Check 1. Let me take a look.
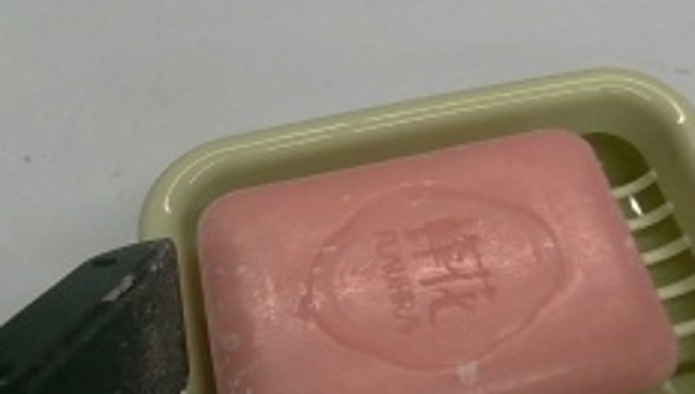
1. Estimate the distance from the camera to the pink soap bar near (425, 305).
0.107 m.
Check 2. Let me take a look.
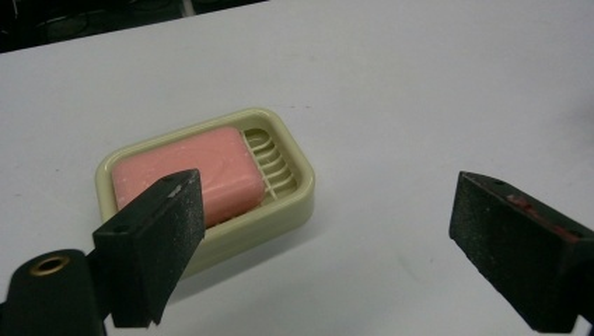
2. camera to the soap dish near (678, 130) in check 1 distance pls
0.139 m.
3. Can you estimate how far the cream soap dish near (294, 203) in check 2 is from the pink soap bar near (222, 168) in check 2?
0.047 m.
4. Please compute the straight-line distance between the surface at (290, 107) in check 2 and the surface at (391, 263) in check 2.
0.151 m.
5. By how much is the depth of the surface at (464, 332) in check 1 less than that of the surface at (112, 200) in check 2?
0.068 m.
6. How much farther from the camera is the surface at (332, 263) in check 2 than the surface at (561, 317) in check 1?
0.084 m.
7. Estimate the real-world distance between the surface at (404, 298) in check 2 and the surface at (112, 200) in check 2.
0.179 m.
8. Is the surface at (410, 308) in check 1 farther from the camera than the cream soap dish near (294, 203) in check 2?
Nope.
